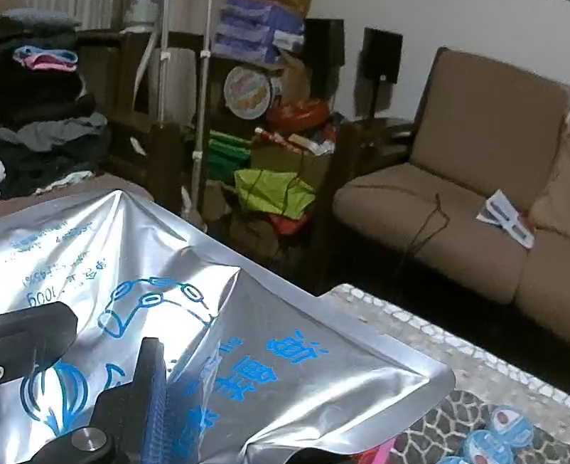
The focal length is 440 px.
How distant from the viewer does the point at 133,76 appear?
112.1cm

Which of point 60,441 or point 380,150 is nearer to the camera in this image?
point 60,441

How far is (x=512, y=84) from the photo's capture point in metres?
1.468

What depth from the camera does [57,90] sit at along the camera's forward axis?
2.864ft

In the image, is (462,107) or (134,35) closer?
(134,35)

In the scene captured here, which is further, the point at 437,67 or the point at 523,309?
the point at 437,67

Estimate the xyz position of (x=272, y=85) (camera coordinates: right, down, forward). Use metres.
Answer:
(-0.035, -0.609, 1.763)

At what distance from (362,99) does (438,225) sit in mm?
993

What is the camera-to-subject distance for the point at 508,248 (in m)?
1.129

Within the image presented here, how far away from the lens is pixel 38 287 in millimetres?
124

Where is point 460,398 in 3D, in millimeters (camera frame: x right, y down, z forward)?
(266, 231, 570)

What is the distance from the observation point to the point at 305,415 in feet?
0.294

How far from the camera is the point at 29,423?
97 millimetres

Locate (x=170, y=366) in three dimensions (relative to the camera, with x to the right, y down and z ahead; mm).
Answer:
(-30, 37, 113)

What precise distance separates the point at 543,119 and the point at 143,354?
1.704m

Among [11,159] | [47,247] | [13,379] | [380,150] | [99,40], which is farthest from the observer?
[380,150]

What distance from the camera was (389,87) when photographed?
189.2 cm

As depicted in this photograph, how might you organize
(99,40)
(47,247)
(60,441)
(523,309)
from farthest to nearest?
(99,40), (523,309), (47,247), (60,441)

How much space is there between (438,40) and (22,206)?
5.714ft

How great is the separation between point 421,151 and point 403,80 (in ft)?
1.343

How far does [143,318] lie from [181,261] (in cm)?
2.5

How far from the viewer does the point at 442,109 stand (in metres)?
1.641

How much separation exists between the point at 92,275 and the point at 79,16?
1466 mm
